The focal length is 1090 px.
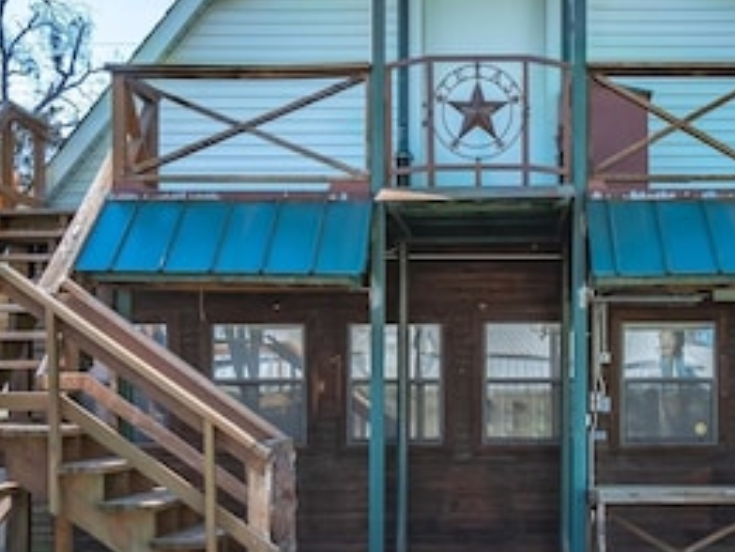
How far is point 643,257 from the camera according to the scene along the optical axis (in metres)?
7.35

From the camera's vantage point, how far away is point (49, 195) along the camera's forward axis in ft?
34.1

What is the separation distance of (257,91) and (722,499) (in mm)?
5722

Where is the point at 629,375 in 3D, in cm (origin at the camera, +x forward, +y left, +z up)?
(933, -230, -87)

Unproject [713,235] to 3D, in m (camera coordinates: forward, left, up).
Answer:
(7.47, -2.42, 0.28)

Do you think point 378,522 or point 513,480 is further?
point 513,480

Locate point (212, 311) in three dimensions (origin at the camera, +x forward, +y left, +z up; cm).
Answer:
(982, 134, -33)

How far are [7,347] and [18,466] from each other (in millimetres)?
2324

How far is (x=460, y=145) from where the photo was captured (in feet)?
30.4

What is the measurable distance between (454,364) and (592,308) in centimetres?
135

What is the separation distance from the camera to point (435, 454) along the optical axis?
9.45 m

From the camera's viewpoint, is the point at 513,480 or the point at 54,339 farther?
the point at 513,480

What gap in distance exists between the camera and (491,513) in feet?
30.5

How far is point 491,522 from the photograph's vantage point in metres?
9.28

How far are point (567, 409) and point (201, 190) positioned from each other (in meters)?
3.91

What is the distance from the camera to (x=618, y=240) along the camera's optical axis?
7.50 meters

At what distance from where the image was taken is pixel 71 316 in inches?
235

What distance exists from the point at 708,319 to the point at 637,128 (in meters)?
1.92

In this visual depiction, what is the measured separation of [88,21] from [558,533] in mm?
20557

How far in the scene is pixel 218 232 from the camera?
803 cm

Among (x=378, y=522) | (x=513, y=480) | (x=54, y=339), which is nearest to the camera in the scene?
(x=54, y=339)

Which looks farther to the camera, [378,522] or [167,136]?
[167,136]

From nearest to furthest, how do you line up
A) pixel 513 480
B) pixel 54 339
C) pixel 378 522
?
1. pixel 54 339
2. pixel 378 522
3. pixel 513 480
